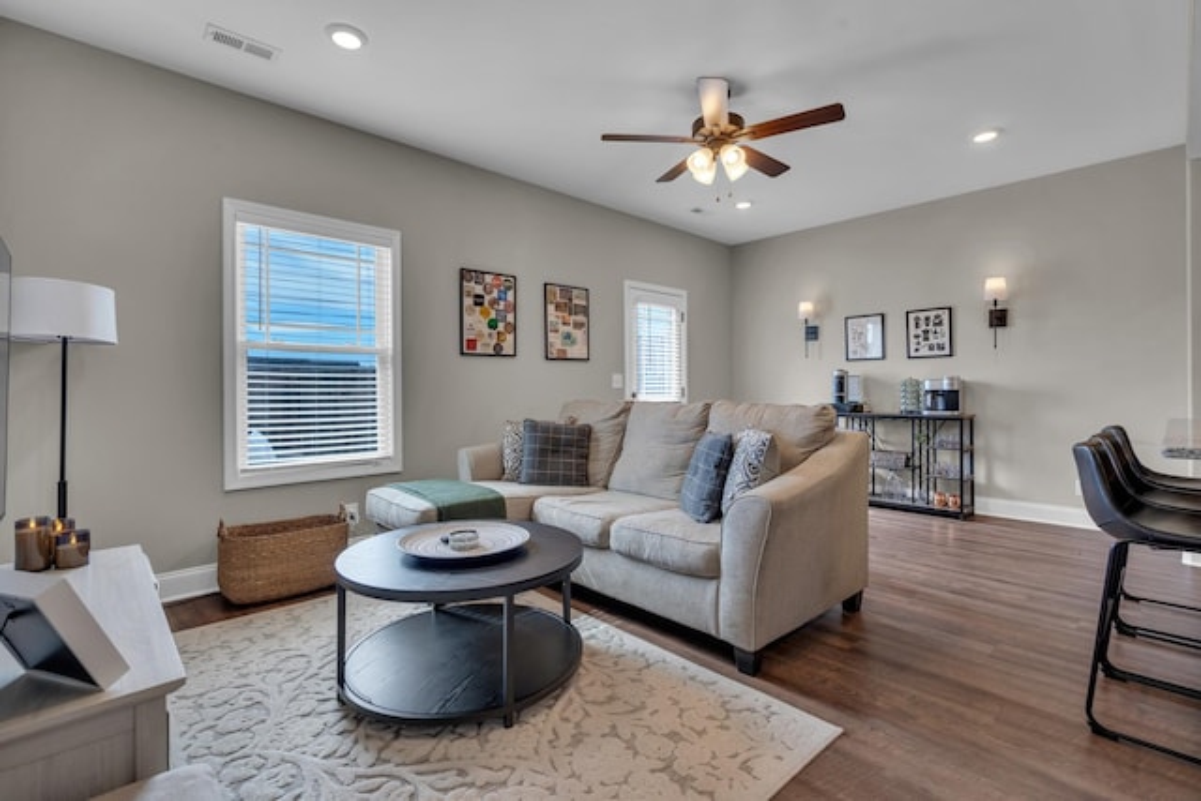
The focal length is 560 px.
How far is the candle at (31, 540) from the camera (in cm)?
150.3
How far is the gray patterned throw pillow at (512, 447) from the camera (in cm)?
367.2
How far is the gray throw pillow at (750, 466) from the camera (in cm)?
251.6
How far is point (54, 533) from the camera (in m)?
1.563
